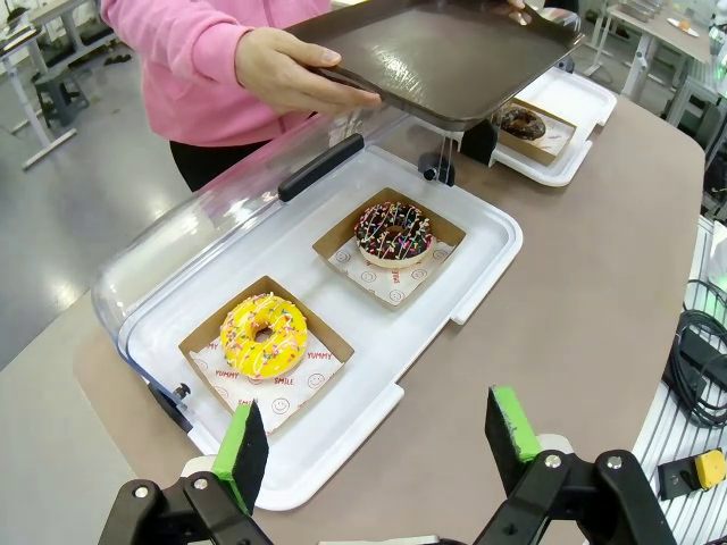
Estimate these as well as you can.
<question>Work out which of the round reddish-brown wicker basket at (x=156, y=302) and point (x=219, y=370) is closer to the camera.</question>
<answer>no round reddish-brown wicker basket in this image</answer>
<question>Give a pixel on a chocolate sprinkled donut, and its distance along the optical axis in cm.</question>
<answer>(x=394, y=232), 49 centimeters</answer>
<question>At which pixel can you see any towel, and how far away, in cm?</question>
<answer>not in frame</answer>
